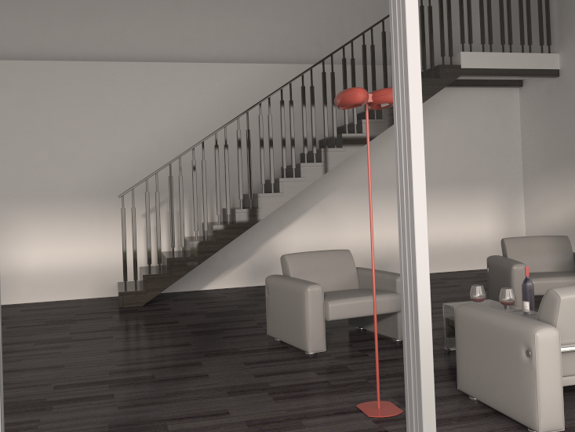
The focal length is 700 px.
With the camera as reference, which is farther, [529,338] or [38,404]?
[38,404]

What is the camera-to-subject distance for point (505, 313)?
373 centimetres

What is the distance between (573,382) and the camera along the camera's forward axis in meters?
3.57

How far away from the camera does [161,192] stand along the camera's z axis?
29.8ft

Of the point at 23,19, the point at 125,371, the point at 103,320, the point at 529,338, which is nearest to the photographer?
the point at 529,338

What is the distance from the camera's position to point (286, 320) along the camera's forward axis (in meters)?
5.56

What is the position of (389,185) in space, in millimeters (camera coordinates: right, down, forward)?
(1453, -431, 9861)

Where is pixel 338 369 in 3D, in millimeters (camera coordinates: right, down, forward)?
(353, 1057, 4866)

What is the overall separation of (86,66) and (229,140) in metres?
2.05

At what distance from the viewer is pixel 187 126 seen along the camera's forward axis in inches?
360

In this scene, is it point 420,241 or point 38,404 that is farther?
point 38,404

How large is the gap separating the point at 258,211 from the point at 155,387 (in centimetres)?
398

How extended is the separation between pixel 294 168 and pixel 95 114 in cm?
266

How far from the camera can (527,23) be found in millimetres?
9268

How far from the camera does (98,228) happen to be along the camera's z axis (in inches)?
350

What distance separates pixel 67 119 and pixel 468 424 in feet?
22.1

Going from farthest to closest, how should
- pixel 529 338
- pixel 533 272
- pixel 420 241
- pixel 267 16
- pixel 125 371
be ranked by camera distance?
1. pixel 267 16
2. pixel 533 272
3. pixel 125 371
4. pixel 529 338
5. pixel 420 241

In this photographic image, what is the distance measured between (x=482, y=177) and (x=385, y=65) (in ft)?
8.47

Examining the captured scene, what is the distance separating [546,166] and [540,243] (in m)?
3.48

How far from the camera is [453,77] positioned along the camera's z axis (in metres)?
8.99

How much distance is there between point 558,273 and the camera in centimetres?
622

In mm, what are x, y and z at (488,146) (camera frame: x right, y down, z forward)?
(2987, -1032, 10234)
